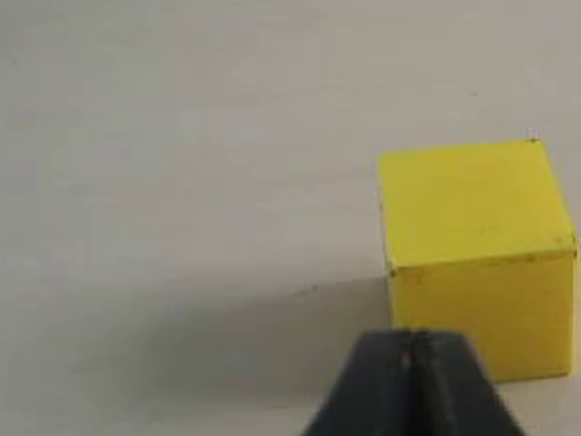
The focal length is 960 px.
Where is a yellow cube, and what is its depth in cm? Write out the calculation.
Location: (477, 224)
Opposite edges: (389, 270), (575, 255)
Size in pixels = √((575 - 389)² + (270 - 255)²) = 187 px
True size ≈ 5.8 cm
Distance = focal length × true size / size in pixels = 960 × 5.8 / 187 = 29.8 cm
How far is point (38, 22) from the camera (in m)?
0.581
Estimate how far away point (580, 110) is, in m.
0.466
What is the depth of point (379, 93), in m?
0.492
